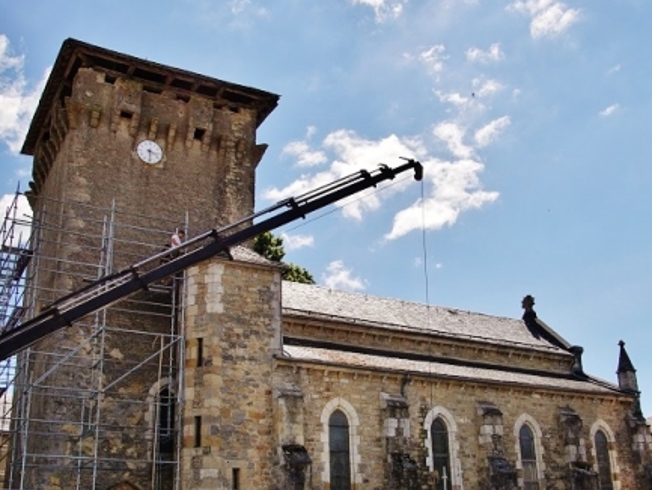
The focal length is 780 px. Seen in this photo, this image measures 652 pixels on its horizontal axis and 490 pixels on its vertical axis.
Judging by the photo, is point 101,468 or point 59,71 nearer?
point 101,468

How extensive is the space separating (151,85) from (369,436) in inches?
546

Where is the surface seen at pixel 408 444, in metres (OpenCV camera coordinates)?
(2.58, 6.19, 24.02)

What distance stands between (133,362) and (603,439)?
18215mm

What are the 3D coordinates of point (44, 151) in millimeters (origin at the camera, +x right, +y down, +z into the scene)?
(-10175, -3370, 28629)

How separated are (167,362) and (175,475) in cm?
366

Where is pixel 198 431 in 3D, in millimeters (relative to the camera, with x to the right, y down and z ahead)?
(-3456, 5053, 21105)

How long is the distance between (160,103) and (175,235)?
18.4 feet

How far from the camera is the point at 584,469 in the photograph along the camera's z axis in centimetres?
2752

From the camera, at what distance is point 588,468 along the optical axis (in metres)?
27.7

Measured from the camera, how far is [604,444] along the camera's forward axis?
29733 mm

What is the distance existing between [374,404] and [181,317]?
650cm

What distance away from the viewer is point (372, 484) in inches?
908

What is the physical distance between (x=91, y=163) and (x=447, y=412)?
1418 centimetres

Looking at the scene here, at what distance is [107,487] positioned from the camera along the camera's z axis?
2141 cm

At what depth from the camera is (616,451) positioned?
97.3 ft

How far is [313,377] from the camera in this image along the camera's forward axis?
76.2 feet

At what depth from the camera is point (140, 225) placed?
25.5 metres

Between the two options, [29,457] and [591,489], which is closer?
[29,457]

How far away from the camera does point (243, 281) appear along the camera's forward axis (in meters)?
23.4

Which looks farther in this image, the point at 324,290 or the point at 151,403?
the point at 324,290
